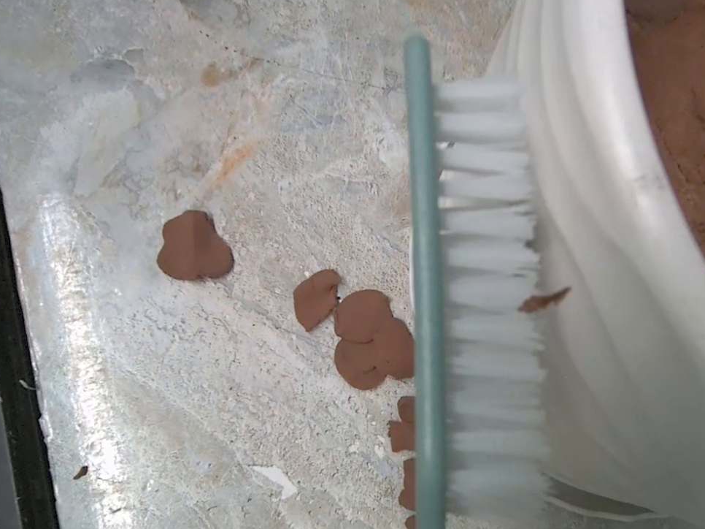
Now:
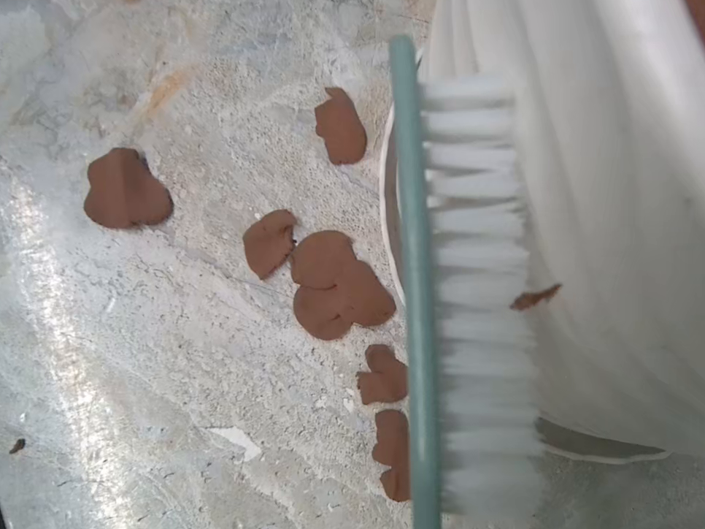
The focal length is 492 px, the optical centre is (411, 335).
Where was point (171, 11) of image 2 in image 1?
[243, 93]
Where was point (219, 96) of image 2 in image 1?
[281, 168]
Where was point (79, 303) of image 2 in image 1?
[146, 345]
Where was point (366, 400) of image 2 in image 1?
[396, 448]
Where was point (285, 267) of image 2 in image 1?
[329, 321]
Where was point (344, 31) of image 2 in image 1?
[392, 115]
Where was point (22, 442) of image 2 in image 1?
[86, 469]
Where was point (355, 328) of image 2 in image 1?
[389, 380]
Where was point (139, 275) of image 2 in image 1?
[199, 322]
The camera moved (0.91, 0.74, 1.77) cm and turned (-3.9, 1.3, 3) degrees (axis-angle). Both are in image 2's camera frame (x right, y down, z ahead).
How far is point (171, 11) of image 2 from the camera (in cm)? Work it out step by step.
In image 1: (243, 93)
Lens distortion: small, but non-square pixels can throw off triangulation
Depth by eye ~ 18.6 cm
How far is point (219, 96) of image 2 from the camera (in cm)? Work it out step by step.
In image 1: (281, 168)
Lens distortion: small, but non-square pixels can throw off triangulation
Depth by eye ~ 19.1 cm
